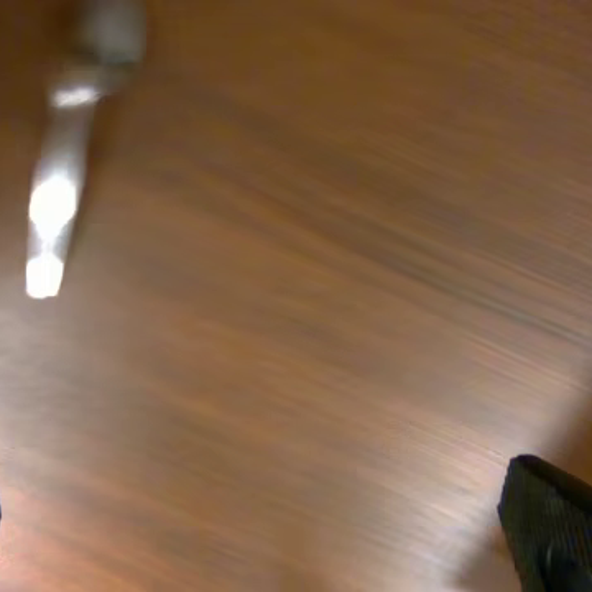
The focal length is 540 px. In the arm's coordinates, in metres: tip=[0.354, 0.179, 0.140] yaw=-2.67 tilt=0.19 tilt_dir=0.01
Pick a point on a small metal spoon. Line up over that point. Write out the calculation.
Small metal spoon: at (107, 51)
Where the gripper would land: (311, 253)
Gap right in the picture ≈ -0.085 m
Gap up in the picture ≈ 0.080 m
Picture right, in the arm's axes = (cos(yaw), sin(yaw)) = (cos(-2.67), sin(-2.67)) = (-0.891, -0.454)
Picture up, in the arm's axes = (-sin(yaw), cos(yaw)) = (0.454, -0.891)
Move = gap right · picture right + gap up · picture up = -0.085 · (-0.891, -0.454) + 0.080 · (0.454, -0.891) = (0.112, -0.033) m
Goal = tip + move = (0.354, 0.179) + (0.112, -0.033) = (0.466, 0.146) m
Length of the move = √(0.112² + (-0.033)²) = 0.117 m
Lined up before moving (within 0.02 m)? 0.117 ≥ 0.02, so no
